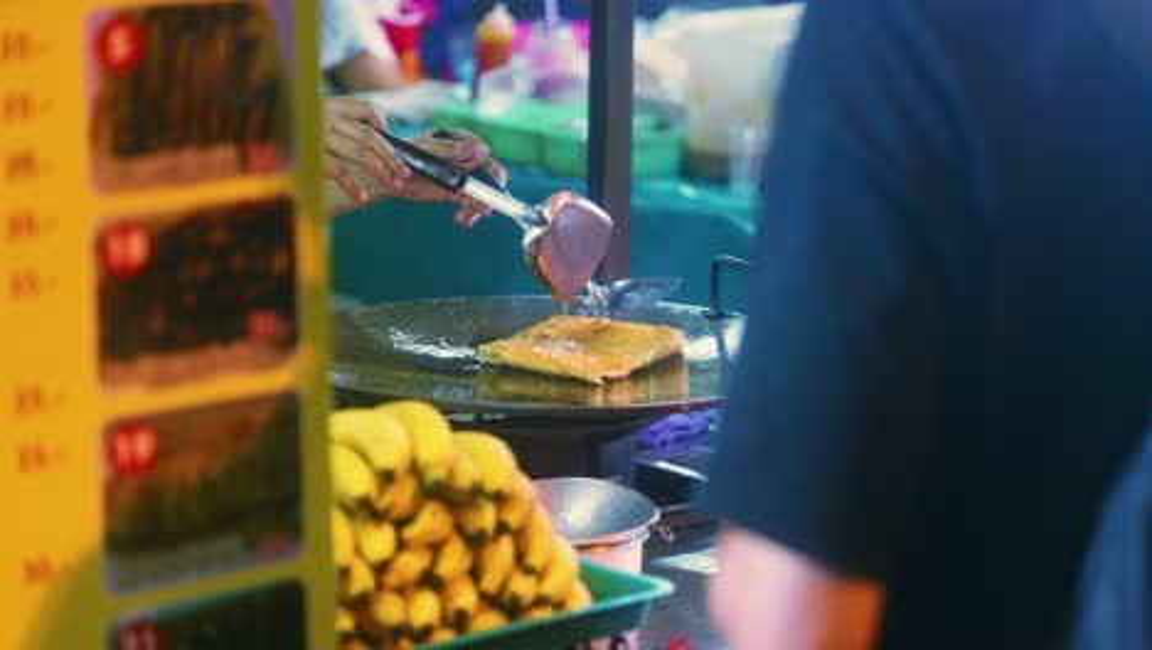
direct distance the yellow banana at pixel 424,439–the metal griddle at pixel 510,392:
4.2 ft
excess range of the metal griddle at pixel 510,392 relative to the yellow banana at pixel 424,439:
4.2 ft
the surface at 151,501 z distance from camera:
8.3 ft
lens-to-surface at 796,296 distance:
8.4 ft
the metal spatula depth value:
15.1 ft
the surface at 968,112 depth from viewpoint:
8.4 ft
camera depth of the surface at 1059,141:
8.5 ft
